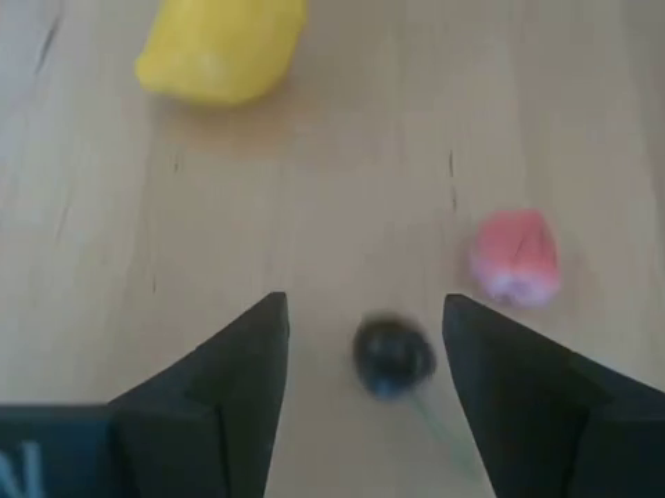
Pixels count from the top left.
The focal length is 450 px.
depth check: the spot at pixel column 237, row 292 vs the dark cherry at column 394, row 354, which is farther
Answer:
spot at pixel column 237, row 292
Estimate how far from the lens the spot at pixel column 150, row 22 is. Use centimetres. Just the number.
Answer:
18.2
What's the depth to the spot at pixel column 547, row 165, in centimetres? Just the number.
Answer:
17.0
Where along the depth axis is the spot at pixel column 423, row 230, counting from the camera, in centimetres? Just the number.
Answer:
15.9
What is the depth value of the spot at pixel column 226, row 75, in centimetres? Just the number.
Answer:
14.9
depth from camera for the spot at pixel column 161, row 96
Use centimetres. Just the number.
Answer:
17.1
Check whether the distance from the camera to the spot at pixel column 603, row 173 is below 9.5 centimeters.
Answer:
No
